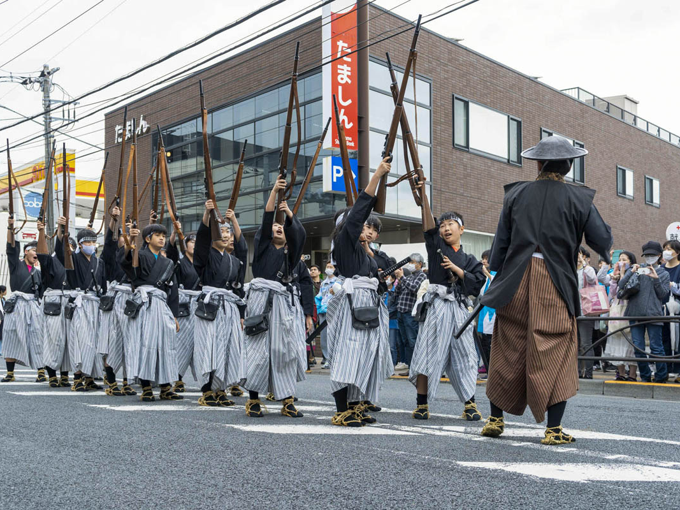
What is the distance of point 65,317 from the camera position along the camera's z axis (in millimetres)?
10209

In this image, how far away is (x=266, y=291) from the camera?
680 centimetres

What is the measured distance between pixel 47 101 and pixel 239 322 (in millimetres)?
16928

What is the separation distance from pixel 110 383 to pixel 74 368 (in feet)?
2.73

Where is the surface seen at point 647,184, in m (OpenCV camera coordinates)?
(11.88, -2.72, 30.01)

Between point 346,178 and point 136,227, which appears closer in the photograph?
point 346,178

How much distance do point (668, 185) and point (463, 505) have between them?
1233 inches

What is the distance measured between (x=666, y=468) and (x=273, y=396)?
335 centimetres

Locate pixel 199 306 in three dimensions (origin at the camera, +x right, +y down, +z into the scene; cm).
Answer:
(-145, 54, 802)

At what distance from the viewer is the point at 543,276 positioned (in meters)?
4.99

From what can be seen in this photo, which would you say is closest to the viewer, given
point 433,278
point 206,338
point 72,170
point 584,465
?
point 584,465

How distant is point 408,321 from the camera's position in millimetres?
12344

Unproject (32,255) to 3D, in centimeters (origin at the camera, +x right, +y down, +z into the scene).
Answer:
(-450, 0, 1137)

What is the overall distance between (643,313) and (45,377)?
8541 millimetres

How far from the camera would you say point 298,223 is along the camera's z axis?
6.65m

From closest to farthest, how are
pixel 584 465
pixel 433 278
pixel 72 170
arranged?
pixel 584 465, pixel 433 278, pixel 72 170

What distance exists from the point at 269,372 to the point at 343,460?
237 centimetres

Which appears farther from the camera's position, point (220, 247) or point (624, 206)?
point (624, 206)

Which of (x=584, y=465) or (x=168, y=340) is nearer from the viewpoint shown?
(x=584, y=465)

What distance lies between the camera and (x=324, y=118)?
1831 centimetres

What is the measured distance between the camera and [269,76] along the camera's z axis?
20.5m

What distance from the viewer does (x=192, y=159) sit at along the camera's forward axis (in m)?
24.4

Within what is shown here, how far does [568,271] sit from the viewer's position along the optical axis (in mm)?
5036
